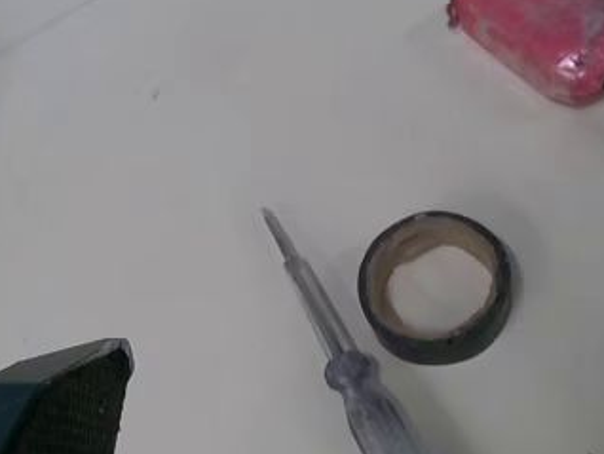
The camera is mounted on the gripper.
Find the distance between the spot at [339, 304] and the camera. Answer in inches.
8.7 in

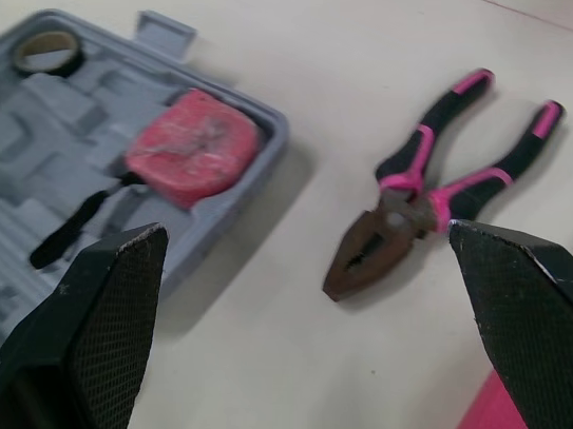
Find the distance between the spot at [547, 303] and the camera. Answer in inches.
2.7 in

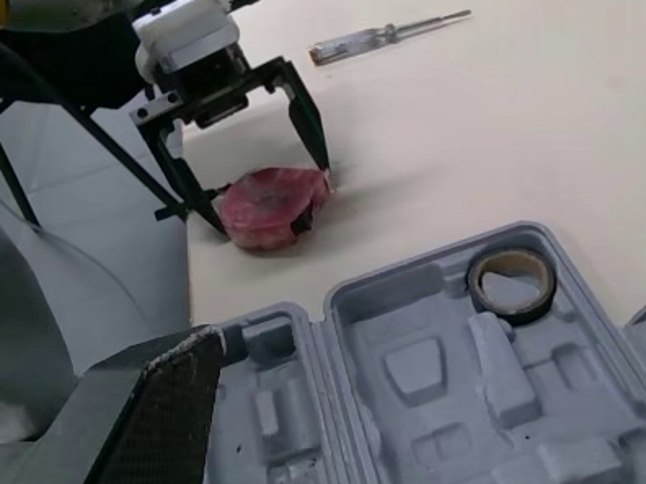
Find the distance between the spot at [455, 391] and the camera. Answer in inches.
11.2 in

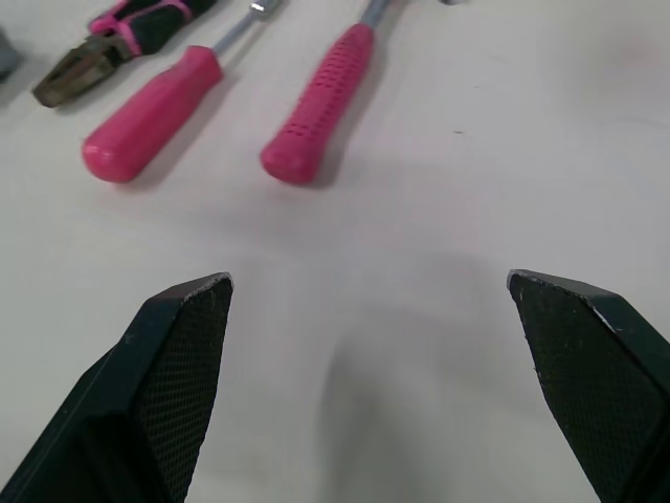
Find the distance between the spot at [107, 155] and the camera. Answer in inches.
6.6 in

